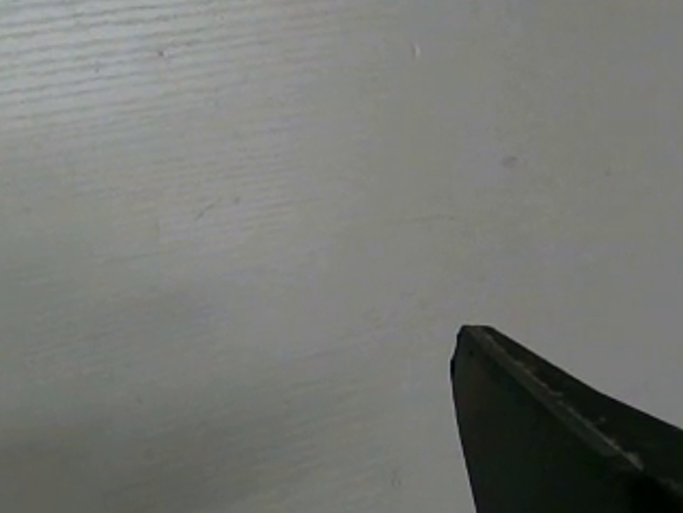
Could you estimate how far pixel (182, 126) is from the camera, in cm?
27.3 centimetres
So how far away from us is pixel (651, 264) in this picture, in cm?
33.4 centimetres
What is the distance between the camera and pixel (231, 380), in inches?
11.1 inches
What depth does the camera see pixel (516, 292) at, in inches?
12.4 inches
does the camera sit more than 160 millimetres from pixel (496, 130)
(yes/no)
Yes
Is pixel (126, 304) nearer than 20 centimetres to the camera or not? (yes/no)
No
